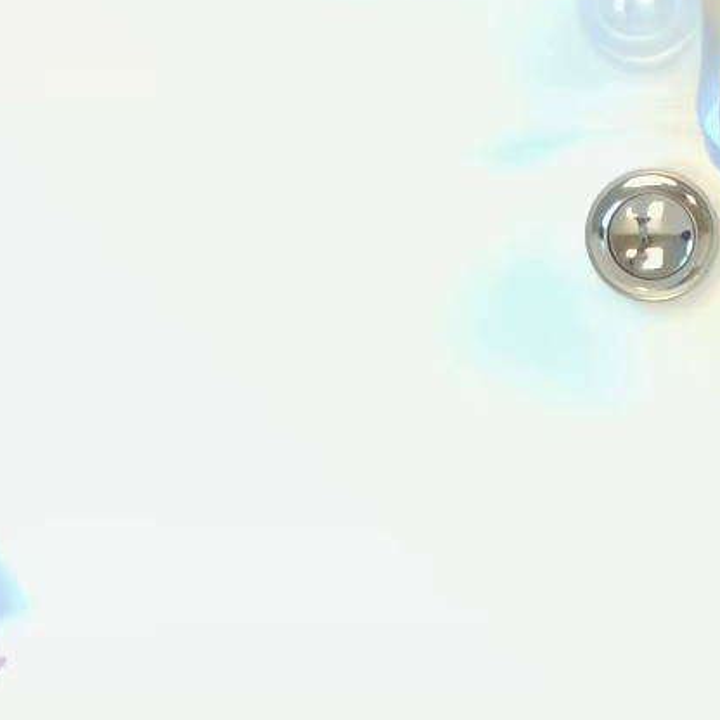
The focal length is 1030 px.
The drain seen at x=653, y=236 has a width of 6.1 centimetres.
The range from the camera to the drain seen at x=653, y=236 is 48.9 centimetres.
